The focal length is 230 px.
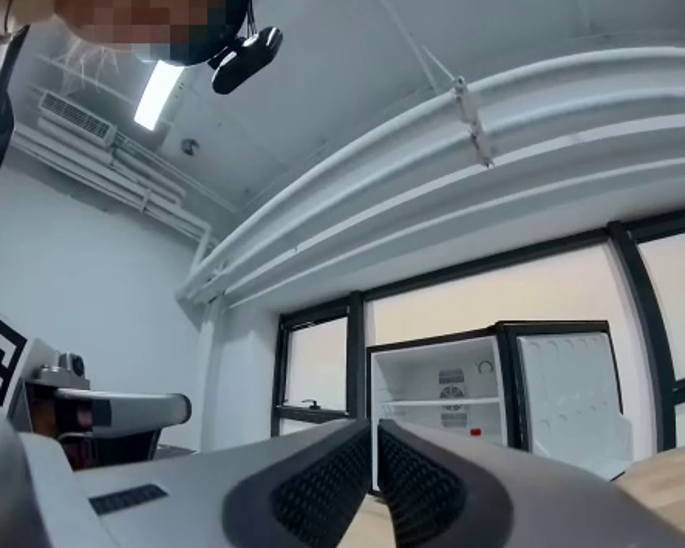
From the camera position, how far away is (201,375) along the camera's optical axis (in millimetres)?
2079

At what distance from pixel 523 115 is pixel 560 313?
930 millimetres

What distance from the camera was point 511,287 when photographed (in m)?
1.08

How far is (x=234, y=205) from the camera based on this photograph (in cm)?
307.6

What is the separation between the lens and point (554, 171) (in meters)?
0.84

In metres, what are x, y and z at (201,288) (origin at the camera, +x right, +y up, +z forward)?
(-1.454, -0.118, 2.288)

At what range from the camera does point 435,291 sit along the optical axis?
139.1cm

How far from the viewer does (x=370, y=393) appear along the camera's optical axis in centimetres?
64.1

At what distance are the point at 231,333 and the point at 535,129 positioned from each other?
2.81 meters

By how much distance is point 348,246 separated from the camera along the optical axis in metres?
1.58

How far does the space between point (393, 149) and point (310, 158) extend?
5.299ft

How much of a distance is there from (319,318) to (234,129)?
6.720 ft

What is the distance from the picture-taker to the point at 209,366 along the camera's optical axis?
2175 millimetres

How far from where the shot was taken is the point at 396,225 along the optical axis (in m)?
1.37

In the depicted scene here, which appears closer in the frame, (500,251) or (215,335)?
(500,251)

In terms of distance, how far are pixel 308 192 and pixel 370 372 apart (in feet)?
2.99

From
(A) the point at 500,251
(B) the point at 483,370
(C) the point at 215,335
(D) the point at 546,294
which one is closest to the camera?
(B) the point at 483,370

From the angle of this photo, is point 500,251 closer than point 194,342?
Yes

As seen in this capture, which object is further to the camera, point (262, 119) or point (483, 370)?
point (262, 119)

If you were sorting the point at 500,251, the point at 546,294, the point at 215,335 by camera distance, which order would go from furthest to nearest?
1. the point at 215,335
2. the point at 500,251
3. the point at 546,294

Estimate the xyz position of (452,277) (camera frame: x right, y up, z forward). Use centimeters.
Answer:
(66.1, -1.2, 131.8)

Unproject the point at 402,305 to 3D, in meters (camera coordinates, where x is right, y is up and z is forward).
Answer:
(0.401, -0.208, 1.511)

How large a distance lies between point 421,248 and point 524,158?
680 mm
